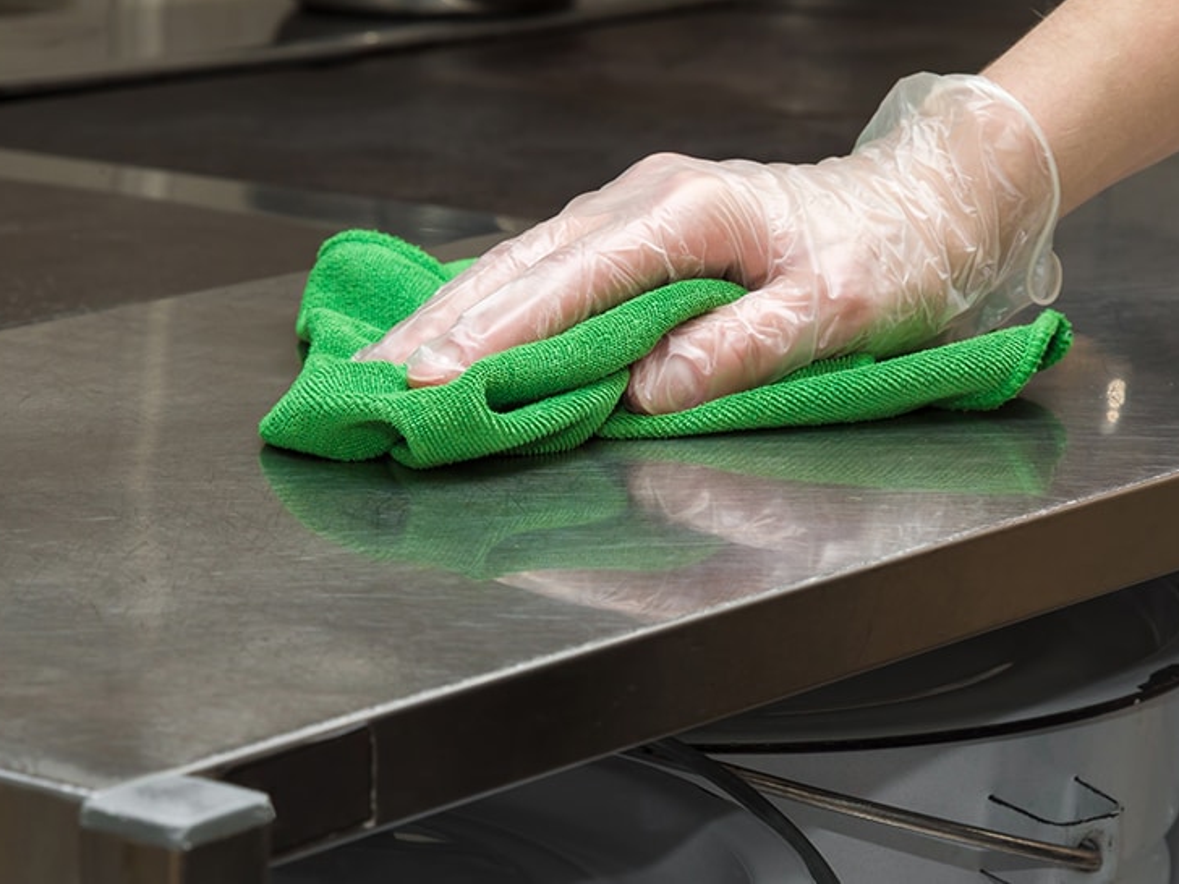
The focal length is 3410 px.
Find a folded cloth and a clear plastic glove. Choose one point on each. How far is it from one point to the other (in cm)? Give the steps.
Folded cloth: pixel (582, 371), depth ≈ 100.4 cm
Clear plastic glove: pixel (784, 245), depth ≈ 106.3 cm
Difference in the image plane ≈ 7.7 cm
Depth difference = 106.3 - 100.4 = 5.9 cm
Total distance = √(difference in the image plane² + depth difference²) = √(7.7² + 5.9²) = 9.7 cm
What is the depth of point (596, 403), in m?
1.007
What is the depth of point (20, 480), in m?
0.978
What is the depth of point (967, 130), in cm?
111.1
